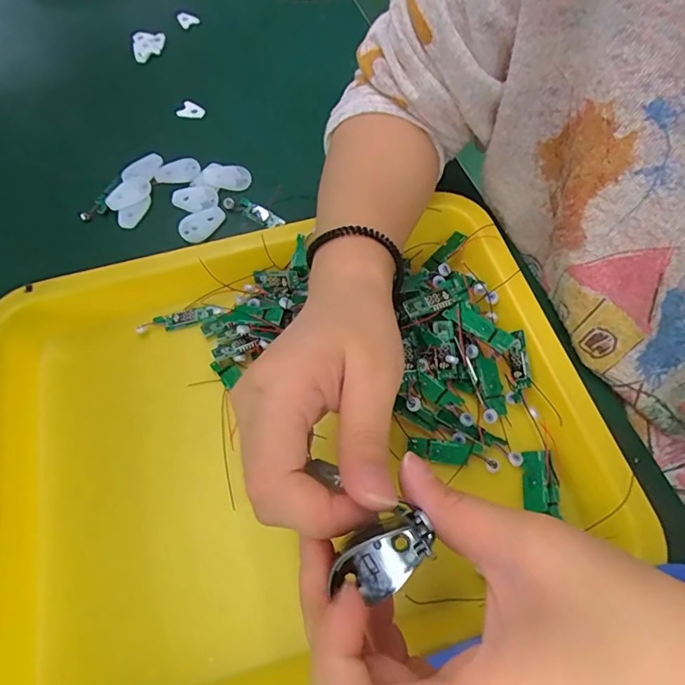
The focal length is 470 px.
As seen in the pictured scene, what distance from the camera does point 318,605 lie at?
5.47 inches

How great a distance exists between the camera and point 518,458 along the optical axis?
265 millimetres

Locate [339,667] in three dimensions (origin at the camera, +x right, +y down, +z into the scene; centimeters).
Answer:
(-0.1, 8.0, 11.7)

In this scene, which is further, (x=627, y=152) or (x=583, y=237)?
(x=583, y=237)

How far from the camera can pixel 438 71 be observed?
0.263m

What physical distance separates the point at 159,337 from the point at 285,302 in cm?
9.2

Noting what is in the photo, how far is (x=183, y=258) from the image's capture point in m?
0.309

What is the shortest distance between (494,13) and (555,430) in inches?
8.38

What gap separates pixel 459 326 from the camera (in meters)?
0.280

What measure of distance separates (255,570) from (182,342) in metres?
0.149

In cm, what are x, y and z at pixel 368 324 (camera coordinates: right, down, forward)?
(1.0, -0.7, 18.7)

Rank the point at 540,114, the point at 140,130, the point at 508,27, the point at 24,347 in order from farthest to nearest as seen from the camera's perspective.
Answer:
the point at 140,130 → the point at 24,347 → the point at 540,114 → the point at 508,27

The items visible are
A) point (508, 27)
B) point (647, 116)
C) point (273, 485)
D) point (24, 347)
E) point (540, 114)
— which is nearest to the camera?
point (273, 485)

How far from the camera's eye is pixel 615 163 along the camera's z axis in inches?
8.55

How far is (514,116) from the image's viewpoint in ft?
0.840

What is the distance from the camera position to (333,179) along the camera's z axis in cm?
28.8

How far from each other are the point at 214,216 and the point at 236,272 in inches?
2.76

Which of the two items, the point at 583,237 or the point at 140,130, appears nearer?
the point at 583,237

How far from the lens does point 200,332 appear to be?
314mm

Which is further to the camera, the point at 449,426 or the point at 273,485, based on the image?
the point at 449,426

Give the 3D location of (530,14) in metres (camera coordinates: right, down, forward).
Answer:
(0.085, -0.148, 0.213)

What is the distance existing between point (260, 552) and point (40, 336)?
0.615 feet

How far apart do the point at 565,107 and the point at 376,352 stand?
17.1cm
